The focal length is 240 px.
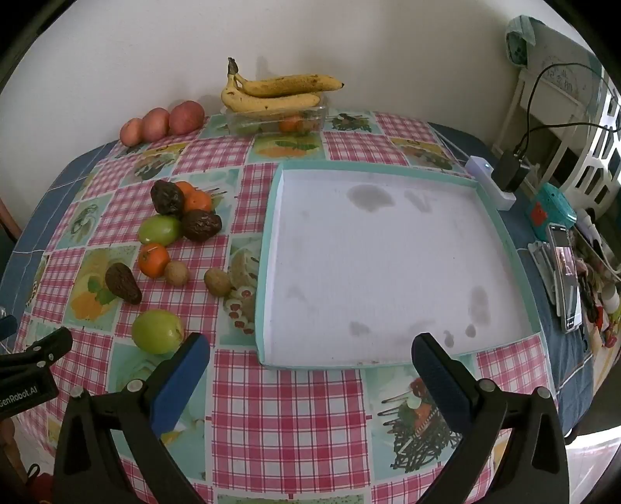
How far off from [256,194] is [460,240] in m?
0.260

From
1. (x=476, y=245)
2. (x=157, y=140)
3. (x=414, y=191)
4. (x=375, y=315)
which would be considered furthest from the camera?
(x=157, y=140)

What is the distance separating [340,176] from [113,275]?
28.9 centimetres

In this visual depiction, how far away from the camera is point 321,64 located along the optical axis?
362 millimetres

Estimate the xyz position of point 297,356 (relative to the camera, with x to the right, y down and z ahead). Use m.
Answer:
(-0.009, 0.072, 0.182)

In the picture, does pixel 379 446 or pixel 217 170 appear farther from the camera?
pixel 217 170

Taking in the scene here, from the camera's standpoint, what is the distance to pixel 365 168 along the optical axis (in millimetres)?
276

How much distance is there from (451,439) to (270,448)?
0.503 ft

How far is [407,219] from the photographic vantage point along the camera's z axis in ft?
0.852

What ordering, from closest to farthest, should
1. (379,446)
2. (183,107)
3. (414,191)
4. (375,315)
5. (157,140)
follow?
1. (379,446)
2. (375,315)
3. (414,191)
4. (183,107)
5. (157,140)

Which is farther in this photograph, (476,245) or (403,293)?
(476,245)

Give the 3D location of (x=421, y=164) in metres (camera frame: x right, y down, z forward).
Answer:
(0.174, -0.158, 0.318)

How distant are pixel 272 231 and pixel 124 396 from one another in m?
0.205

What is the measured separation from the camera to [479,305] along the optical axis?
0.204m

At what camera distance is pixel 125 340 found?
0.177 metres

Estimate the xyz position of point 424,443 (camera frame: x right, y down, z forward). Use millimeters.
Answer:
(95, 147, 139)

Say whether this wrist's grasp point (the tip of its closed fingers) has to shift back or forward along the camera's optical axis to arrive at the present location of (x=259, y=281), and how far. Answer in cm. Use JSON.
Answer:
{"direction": "forward", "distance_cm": 5.4}

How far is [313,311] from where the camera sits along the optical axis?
0.202 m

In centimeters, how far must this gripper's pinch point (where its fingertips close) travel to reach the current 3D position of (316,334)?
6.6

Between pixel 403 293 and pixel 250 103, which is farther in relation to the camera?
pixel 250 103

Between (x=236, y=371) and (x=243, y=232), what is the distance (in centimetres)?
14.3

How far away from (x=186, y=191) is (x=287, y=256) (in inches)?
6.02

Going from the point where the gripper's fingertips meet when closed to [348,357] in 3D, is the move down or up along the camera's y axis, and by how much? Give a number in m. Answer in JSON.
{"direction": "down", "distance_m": 0.037}

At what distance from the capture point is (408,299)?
0.685 ft

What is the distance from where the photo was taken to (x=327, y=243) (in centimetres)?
23.9

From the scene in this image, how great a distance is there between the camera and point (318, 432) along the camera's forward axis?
0.490ft

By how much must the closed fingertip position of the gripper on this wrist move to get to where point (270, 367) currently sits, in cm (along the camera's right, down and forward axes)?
(-3.2, 4.3, 4.5)
